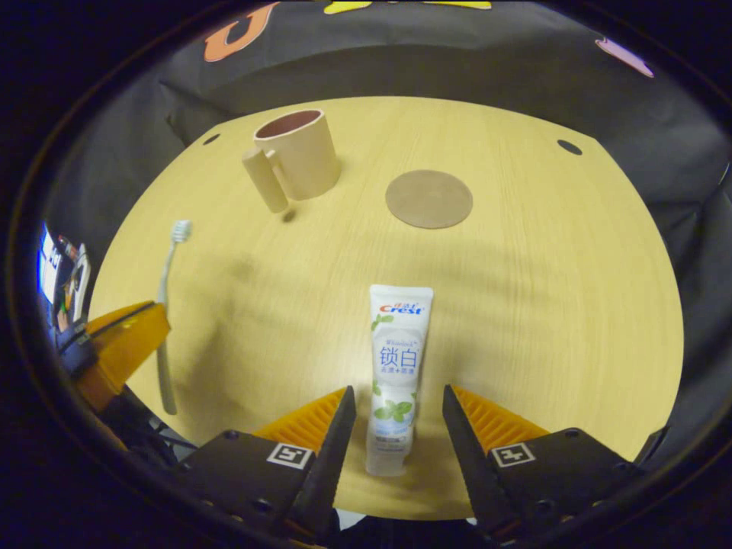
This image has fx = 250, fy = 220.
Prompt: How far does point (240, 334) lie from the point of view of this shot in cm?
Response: 22.3

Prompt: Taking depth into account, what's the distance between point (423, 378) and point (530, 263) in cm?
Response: 16.0

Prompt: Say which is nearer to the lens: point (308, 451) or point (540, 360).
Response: point (308, 451)

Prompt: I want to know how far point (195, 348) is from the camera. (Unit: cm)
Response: 22.6

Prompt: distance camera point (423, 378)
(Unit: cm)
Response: 17.6

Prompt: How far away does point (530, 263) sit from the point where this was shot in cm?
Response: 20.7

